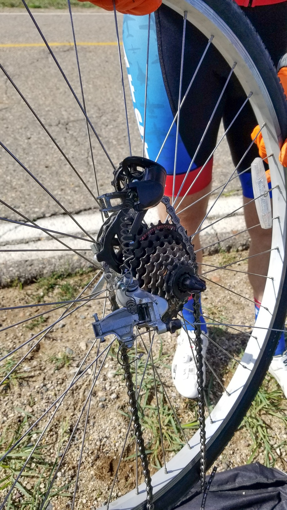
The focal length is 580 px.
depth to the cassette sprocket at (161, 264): 698 mm
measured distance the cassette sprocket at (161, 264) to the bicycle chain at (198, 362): 158 mm
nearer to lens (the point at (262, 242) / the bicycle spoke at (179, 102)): The bicycle spoke at (179, 102)
